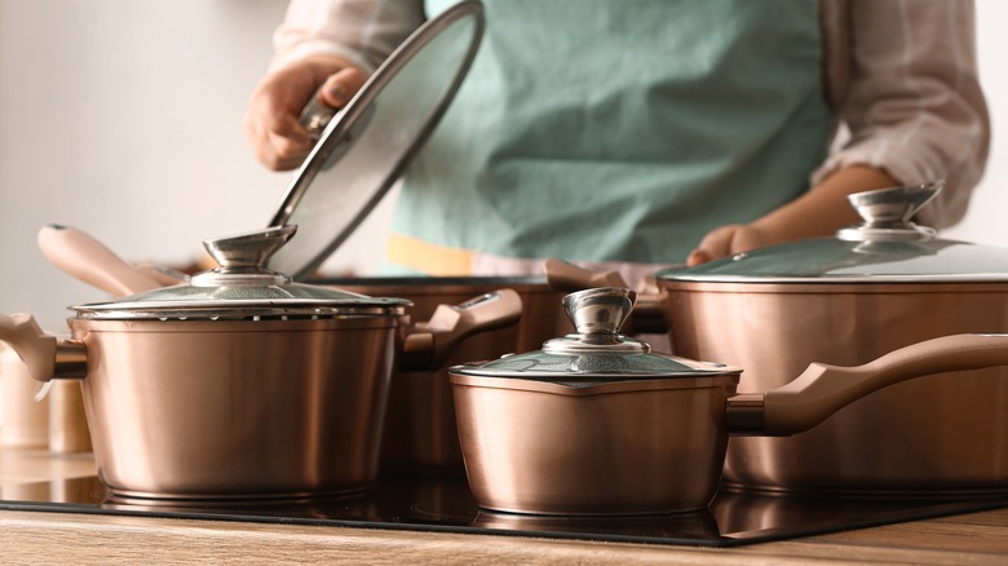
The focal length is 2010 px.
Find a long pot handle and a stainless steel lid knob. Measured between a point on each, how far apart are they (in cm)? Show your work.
Long pot handle: pixel (92, 261), depth: about 142.3 cm
Stainless steel lid knob: pixel (891, 213), depth: about 131.0 cm
Offset in the image plane: about 54.4 cm
Depth offset = 142.3 - 131.0 = 11.3 cm
Straight-line distance = sqrt(offset in the image plane^2 + depth offset^2) = sqrt(54.4^2 + 11.3^2) = 55.6 cm
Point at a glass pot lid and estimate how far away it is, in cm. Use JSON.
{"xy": [243, 288], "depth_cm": 122.3}
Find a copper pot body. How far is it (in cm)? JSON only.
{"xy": [237, 405], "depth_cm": 119.1}
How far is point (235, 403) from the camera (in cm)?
119.1
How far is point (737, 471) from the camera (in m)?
1.29
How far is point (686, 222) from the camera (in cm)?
206.4
